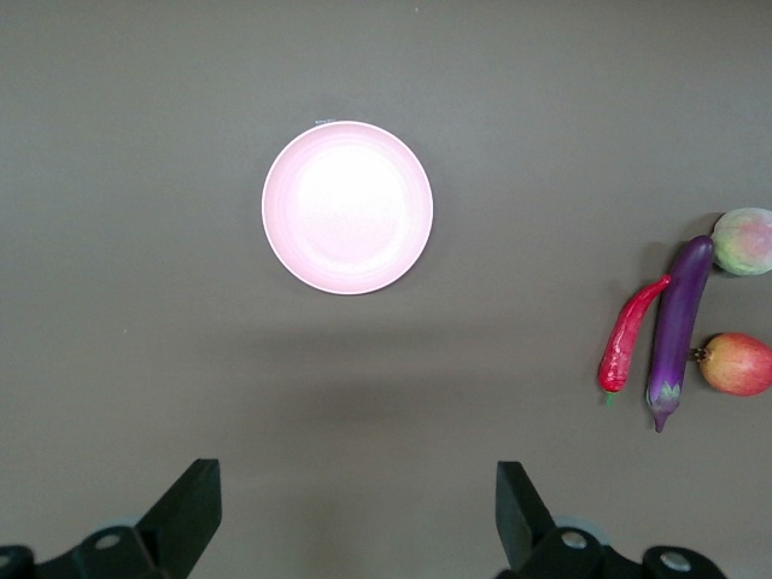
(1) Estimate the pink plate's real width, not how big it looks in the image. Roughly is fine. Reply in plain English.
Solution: The width across the pink plate works out to 8 inches.
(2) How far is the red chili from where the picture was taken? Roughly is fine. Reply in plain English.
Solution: From the viewpoint of this photo, the red chili is 23 inches away.
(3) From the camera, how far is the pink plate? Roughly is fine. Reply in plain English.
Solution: Along the camera's viewing axis, the pink plate is 22 inches out.
